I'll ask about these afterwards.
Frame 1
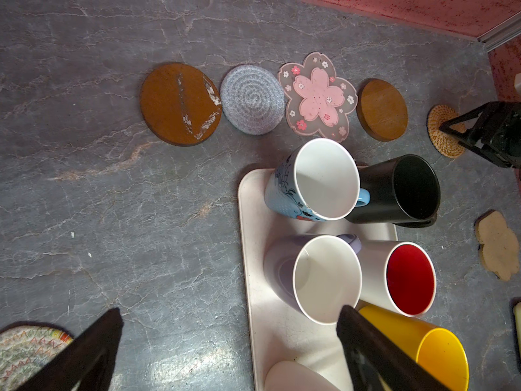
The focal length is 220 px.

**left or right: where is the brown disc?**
left

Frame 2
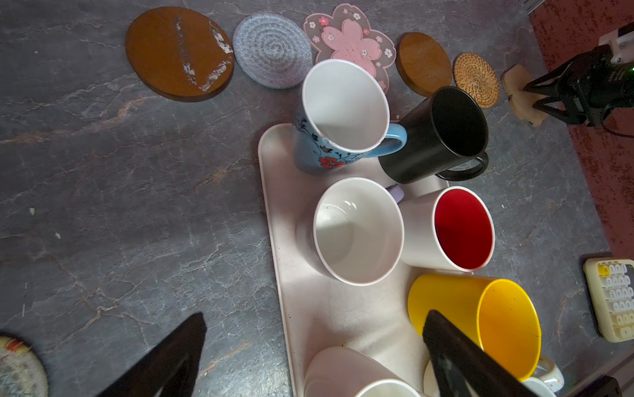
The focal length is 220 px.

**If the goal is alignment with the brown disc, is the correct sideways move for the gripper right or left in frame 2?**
left

